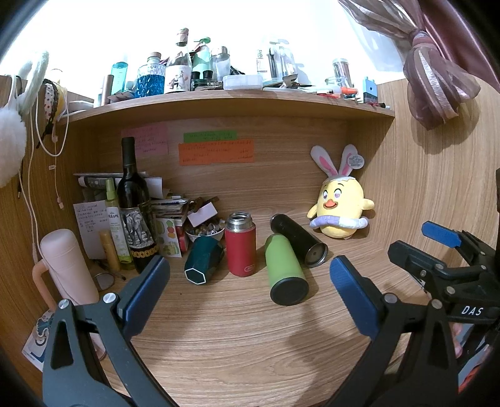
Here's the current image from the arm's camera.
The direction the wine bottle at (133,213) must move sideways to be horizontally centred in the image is right.
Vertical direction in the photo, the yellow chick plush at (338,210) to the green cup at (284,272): down.
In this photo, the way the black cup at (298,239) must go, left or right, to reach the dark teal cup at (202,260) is left.
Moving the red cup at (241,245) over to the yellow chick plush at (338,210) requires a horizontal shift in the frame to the right.
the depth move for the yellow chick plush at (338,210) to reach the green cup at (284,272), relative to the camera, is closer
